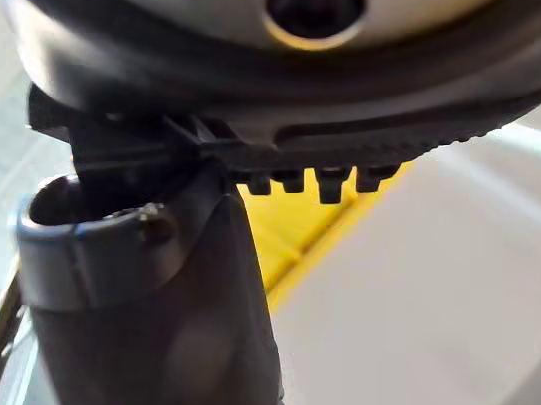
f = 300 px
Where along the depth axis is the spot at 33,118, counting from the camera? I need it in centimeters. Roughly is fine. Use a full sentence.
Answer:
Seen from the camera, the spot at 33,118 lies at a depth of 7 centimeters.
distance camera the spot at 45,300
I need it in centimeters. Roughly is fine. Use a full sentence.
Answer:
The range from the camera to the spot at 45,300 is 6 centimeters.
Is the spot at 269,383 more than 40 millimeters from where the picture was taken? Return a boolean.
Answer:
true
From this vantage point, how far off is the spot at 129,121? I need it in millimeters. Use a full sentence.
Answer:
Seen from the camera, the spot at 129,121 lies at a depth of 65 millimeters.
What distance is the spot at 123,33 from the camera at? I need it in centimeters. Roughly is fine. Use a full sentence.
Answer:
The spot at 123,33 lies at roughly 5 centimeters from the camera.
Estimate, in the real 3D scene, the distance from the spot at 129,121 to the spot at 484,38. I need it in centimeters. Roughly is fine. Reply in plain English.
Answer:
Straight-line distance, the spot at 129,121 to the spot at 484,38: 7 centimeters.
